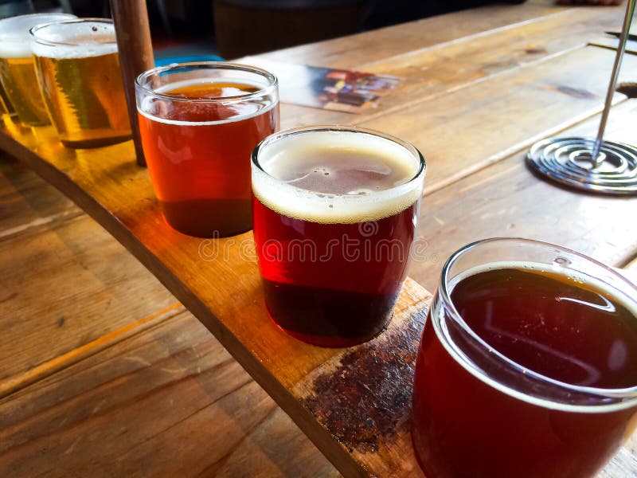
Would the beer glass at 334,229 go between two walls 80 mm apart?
yep
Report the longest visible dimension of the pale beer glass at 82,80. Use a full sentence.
The estimated length of the pale beer glass at 82,80 is 72 mm.
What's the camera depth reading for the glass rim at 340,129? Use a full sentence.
Relative to the camera, the glass rim at 340,129 sits at a depth of 348 mm.
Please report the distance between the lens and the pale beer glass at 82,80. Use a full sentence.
The z-distance from the camera to the pale beer glass at 82,80 is 444 mm.
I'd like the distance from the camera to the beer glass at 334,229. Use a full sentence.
The beer glass at 334,229 appears at a camera distance of 303 mm.
